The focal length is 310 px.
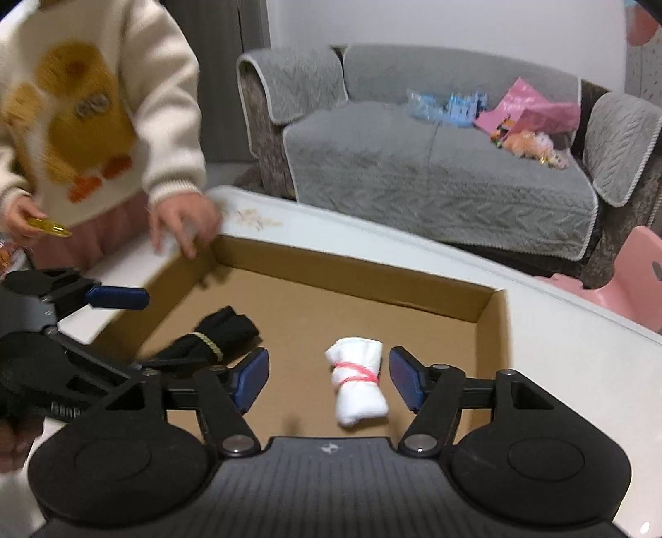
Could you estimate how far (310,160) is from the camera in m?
1.097

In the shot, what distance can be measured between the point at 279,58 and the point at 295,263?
3.760 feet

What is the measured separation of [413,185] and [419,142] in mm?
153

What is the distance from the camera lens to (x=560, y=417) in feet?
0.179

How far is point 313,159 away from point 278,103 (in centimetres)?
30.2

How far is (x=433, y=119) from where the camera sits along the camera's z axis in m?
1.057

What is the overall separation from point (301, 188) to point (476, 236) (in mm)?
700

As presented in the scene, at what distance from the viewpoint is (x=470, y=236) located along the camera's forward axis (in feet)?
3.039

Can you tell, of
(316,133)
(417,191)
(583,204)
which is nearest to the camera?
(583,204)

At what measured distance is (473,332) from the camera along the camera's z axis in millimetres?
273

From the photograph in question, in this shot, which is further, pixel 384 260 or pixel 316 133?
pixel 316 133

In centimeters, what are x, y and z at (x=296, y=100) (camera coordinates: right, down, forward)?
(-14.4, -78.7, 115.0)

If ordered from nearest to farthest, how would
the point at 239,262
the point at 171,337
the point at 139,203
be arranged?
the point at 171,337 < the point at 239,262 < the point at 139,203

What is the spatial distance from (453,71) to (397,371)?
1.428m

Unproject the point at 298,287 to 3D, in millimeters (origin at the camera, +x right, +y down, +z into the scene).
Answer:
(-35, 3, 334)

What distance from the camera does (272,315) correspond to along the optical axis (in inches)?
12.04

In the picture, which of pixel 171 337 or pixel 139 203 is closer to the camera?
pixel 171 337

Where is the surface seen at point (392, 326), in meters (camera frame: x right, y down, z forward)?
(0.058, 0.040, 0.285)

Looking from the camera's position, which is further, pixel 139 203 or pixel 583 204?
pixel 583 204

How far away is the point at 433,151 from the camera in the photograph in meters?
0.870

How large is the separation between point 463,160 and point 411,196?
0.717 feet

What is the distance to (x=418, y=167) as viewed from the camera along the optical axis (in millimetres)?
886

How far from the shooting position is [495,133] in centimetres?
86.4
